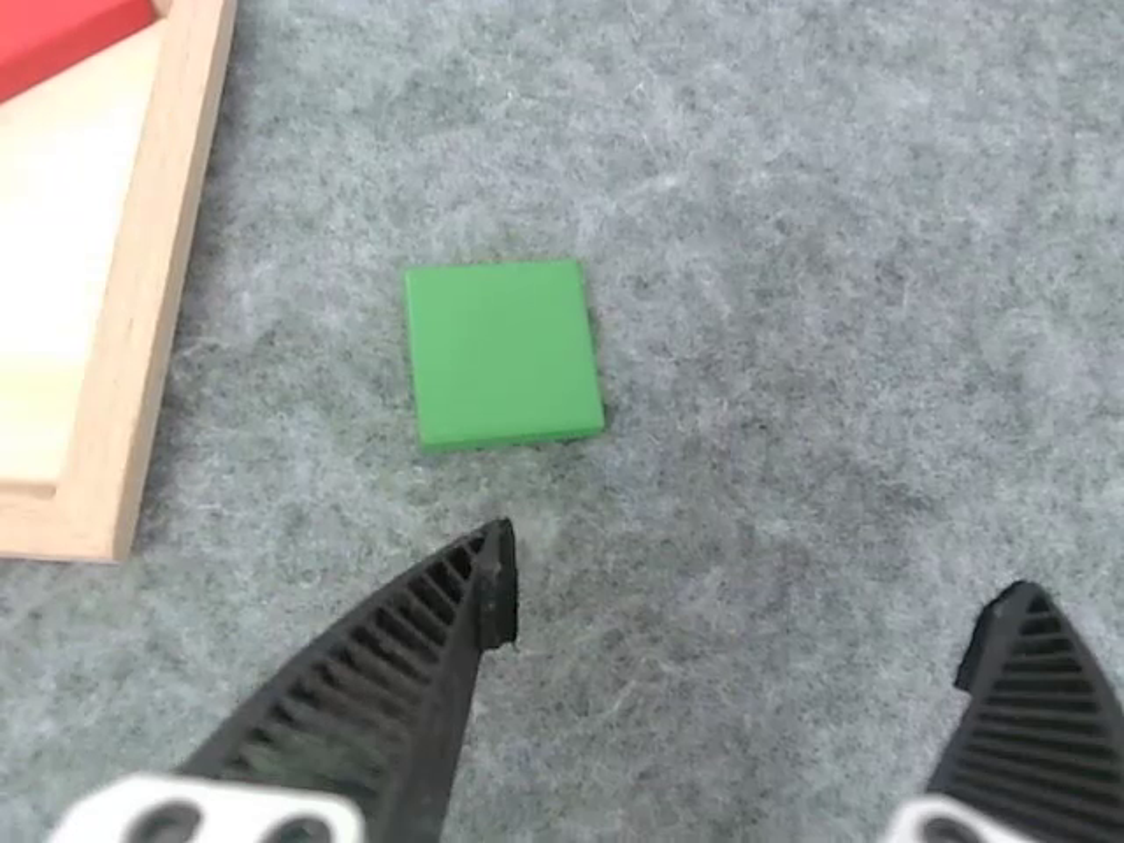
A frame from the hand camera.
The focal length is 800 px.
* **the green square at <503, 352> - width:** 0.036 metres.
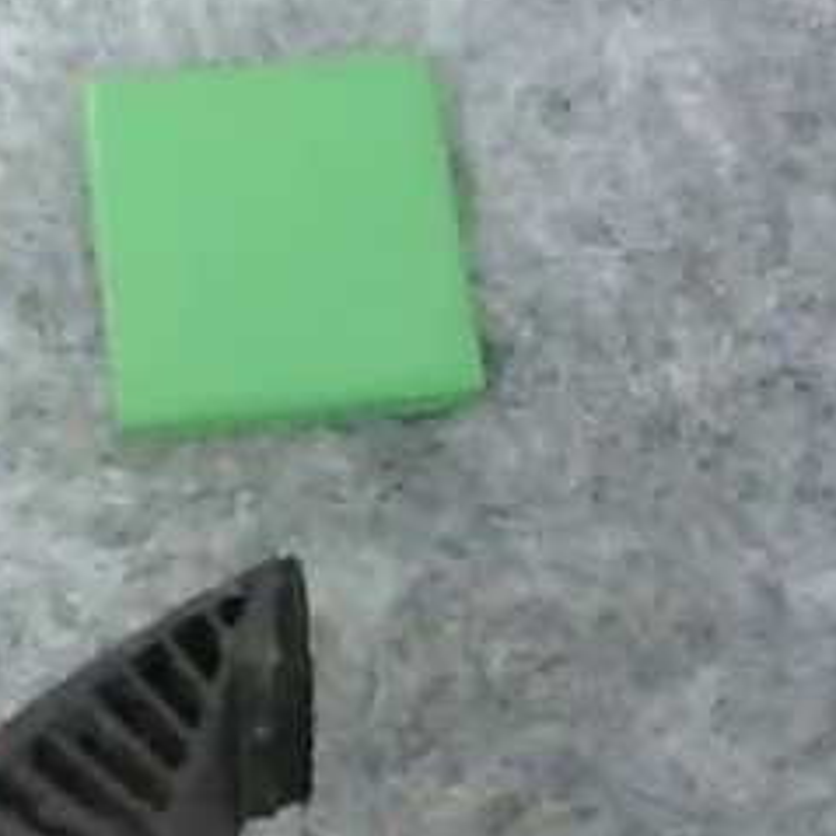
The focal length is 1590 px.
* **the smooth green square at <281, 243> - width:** 0.036 metres.
